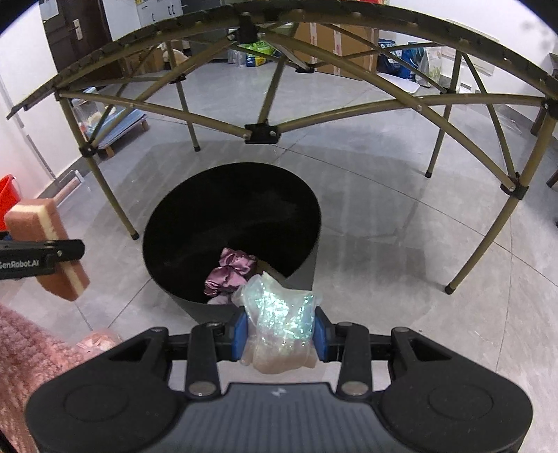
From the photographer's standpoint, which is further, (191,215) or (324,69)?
(324,69)

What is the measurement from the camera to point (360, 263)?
0.573m

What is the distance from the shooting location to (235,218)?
437mm

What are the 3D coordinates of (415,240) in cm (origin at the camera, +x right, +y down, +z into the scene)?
(34.4, -2.8, 59.8)

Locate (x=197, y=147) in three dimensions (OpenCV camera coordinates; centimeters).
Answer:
(-31.2, -38.9, 88.3)

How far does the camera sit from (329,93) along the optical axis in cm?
117.6

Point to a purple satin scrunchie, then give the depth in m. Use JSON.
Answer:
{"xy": [232, 270], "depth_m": 0.448}

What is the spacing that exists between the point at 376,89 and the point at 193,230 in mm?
1442

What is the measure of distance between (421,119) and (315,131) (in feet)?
1.935

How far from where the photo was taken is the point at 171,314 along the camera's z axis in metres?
0.525

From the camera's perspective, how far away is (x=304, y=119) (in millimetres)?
311

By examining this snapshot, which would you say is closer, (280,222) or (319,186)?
(280,222)

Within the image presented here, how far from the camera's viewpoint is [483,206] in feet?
2.160

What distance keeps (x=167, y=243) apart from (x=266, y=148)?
2.083 feet

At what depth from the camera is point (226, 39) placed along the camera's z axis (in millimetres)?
228

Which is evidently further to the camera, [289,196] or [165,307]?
[165,307]

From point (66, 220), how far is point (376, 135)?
1269 millimetres

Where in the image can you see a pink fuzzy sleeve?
[24, 355]

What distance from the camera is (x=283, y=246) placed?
46.2cm
